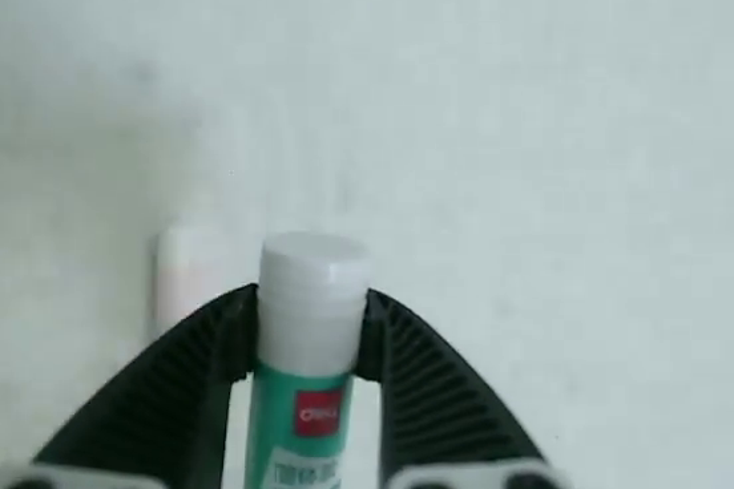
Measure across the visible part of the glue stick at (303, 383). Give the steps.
True span ≈ 2.0 cm
Edge pixels: (253, 380), (351, 387)
Apparent span = √((351 - 253)² + (387 - 380)²) = 98 px
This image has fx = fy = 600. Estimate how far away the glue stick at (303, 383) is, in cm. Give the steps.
Distance from the camera = focal length · true span / apparent span = 600 · 2.0 / 98 = 12.2 cm
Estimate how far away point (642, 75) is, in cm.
18.9
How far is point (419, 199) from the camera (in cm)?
19.5
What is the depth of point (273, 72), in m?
0.186
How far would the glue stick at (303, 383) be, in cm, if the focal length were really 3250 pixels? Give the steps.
Distance from the camera = focal length · true span / apparent span = 3250 · 2.0 / 98 = 66.3 cm
